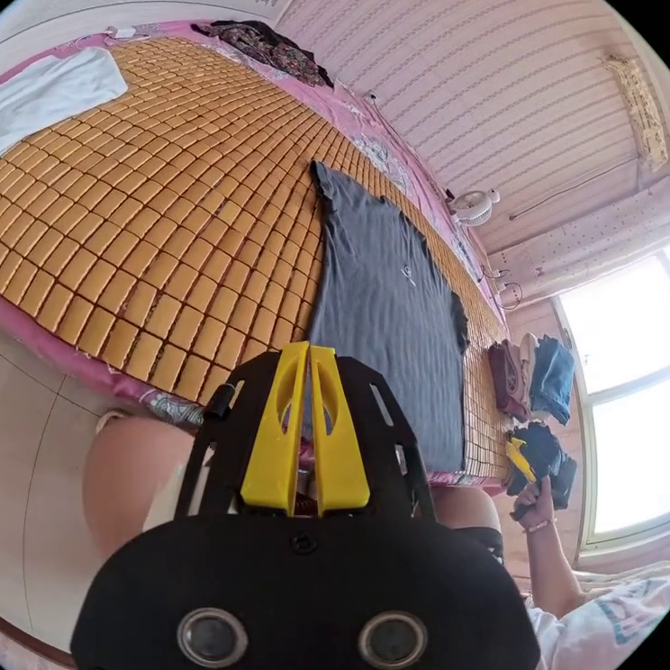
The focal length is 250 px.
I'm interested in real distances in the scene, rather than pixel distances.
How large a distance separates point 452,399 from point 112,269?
735 millimetres

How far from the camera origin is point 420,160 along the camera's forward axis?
5.357ft

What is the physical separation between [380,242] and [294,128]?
40.1 cm

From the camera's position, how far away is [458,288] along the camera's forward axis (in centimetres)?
100.6

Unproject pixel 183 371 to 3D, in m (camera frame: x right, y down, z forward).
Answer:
(-0.158, 0.038, 0.233)

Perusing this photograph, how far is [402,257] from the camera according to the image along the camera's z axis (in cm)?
67.7

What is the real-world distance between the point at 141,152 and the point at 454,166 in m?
2.412

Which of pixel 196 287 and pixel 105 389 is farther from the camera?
pixel 196 287

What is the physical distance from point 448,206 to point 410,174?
48.7 centimetres

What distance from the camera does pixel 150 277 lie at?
0.230 meters

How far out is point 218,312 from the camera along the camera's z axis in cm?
27.4

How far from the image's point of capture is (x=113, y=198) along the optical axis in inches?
8.37

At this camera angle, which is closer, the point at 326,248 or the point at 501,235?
the point at 326,248

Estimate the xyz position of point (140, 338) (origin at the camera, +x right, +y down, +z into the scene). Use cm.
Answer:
(-19.6, 0.2, 20.9)

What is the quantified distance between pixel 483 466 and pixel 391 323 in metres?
0.612

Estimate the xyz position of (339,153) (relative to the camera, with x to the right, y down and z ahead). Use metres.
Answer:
(0.025, -0.559, 0.671)

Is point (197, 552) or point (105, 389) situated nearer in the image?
point (197, 552)

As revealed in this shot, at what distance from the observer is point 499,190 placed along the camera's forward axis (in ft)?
6.160

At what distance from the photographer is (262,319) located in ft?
1.019

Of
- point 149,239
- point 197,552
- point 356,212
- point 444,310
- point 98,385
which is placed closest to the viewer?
point 197,552

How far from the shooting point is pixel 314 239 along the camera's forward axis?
0.432 m

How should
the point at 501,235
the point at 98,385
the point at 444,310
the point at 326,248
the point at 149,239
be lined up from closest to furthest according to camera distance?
the point at 98,385 < the point at 149,239 < the point at 326,248 < the point at 444,310 < the point at 501,235

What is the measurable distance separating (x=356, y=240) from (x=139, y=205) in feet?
1.354
